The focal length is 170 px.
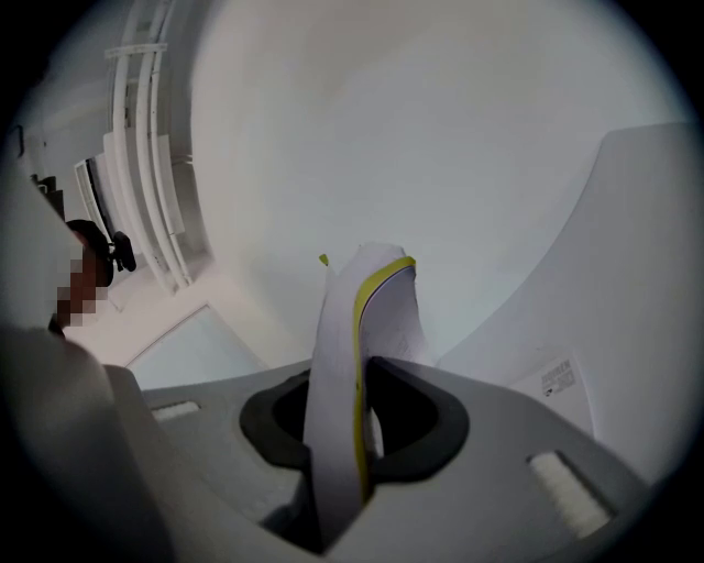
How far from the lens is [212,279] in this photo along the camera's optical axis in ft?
4.27

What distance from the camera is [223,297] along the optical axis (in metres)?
1.37

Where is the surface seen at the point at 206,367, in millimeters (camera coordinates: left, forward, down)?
(1139, 959, 692)

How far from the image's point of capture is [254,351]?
1169 mm

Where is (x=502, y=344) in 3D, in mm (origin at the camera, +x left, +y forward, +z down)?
(-378, 320, 165)

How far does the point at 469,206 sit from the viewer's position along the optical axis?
0.896 ft

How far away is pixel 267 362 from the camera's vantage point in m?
1.15

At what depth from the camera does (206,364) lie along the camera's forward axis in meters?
0.98

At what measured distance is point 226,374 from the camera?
0.99 m

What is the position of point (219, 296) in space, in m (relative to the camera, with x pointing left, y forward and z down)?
(1.290, 1.366, 0.167)

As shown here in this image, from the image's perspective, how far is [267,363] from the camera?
3.750 ft

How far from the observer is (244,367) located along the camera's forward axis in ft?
3.53
